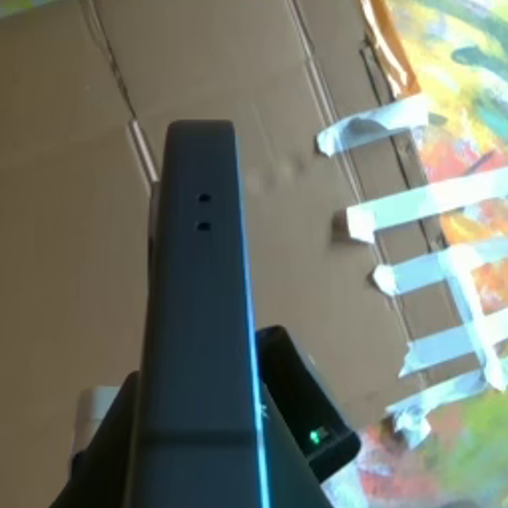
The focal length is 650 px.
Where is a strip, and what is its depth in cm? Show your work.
Location: (369, 126)
Edges: (316, 143), (426, 108)
Span in pixels = sqrt((426 - 316)^2 + (143 - 108)^2) = 115 px
Physical span ≈ 19.1 cm
Distance from the camera = focal length * physical span / span in pixels = 650 * 19.1 / 115 = 108.0 cm
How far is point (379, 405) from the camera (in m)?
1.045
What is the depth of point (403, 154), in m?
1.046
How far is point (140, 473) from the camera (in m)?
0.064
